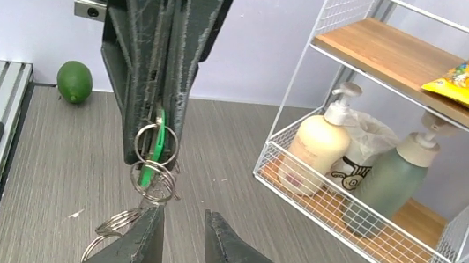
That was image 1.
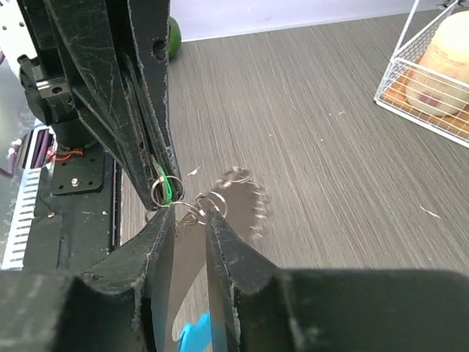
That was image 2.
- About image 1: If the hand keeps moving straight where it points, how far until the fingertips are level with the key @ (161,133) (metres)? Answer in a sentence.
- Along the gripper's pointing direction, the key @ (161,133) lies ahead of the fingertips by 0.024 m.
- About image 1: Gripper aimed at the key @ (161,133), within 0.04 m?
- Yes
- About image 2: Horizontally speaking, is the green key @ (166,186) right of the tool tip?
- No
